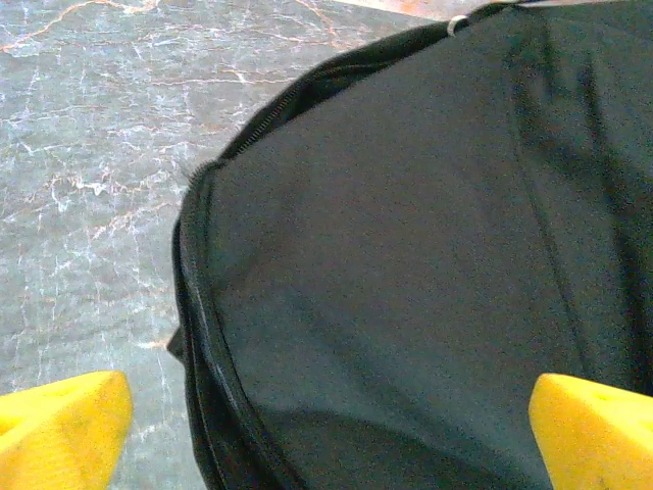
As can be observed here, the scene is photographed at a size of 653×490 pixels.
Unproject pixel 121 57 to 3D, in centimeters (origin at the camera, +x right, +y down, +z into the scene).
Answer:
(-16.6, -14.7, 31.5)

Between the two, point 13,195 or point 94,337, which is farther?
point 13,195

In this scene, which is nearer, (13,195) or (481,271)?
(481,271)

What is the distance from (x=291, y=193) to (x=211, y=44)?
0.769 feet

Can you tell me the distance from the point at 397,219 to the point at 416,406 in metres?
0.078

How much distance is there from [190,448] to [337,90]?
214 millimetres

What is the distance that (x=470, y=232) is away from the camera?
0.562 feet

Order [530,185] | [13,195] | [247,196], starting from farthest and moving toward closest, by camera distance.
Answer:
[13,195], [530,185], [247,196]

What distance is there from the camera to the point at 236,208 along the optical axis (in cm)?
15.7

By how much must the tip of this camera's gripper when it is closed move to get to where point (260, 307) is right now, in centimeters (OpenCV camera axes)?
(-2.8, -0.9, 6.4)

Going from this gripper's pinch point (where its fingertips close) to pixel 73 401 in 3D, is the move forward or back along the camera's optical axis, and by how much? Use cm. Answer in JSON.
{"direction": "back", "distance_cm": 1.8}

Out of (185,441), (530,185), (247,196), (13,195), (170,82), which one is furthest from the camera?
(170,82)

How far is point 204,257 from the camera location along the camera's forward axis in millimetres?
155

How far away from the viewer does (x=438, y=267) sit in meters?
0.165

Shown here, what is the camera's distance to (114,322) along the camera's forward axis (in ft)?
0.820

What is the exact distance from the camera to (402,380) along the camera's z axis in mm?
162

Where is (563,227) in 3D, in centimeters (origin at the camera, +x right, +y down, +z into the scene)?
(10.5, -0.7, 17.9)

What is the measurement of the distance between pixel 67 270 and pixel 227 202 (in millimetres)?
169

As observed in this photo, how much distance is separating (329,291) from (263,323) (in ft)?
0.094

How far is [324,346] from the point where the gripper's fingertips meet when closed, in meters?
0.067

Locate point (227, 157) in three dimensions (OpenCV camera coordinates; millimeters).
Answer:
(-42, -34, 163)

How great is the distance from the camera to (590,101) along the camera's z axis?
182 mm

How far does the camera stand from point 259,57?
32.6 centimetres

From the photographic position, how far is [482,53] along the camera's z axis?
19.2 centimetres

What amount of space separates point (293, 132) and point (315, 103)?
0.103ft

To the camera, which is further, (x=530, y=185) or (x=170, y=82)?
(x=170, y=82)

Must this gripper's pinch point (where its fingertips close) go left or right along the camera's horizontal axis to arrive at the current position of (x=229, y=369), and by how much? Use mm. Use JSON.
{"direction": "left", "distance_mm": 40}
